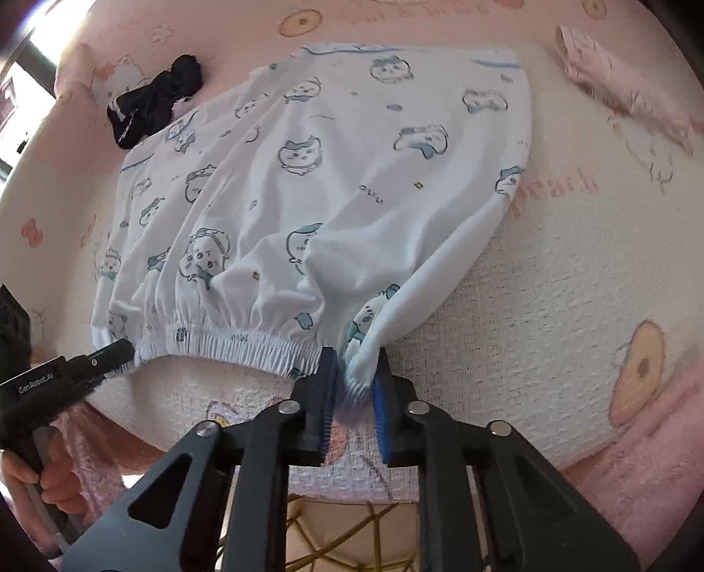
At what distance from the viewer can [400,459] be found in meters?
0.067

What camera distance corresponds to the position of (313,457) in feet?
0.214

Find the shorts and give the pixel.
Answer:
(330,176)

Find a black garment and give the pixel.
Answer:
[154,106]

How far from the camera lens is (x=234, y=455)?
2.57 inches
